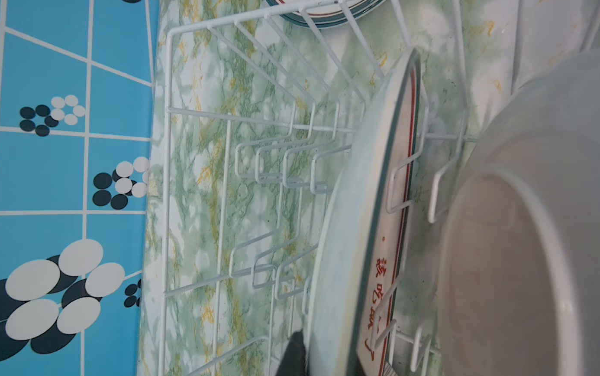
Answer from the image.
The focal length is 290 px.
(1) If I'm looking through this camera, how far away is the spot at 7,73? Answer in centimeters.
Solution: 36.9 cm
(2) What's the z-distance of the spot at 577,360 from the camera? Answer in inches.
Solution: 2.9 in
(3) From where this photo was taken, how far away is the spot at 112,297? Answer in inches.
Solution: 20.8 in
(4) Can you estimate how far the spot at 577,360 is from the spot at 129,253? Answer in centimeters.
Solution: 59.3 cm
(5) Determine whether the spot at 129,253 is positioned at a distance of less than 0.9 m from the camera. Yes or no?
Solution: Yes
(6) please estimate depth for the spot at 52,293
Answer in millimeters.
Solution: 462 mm
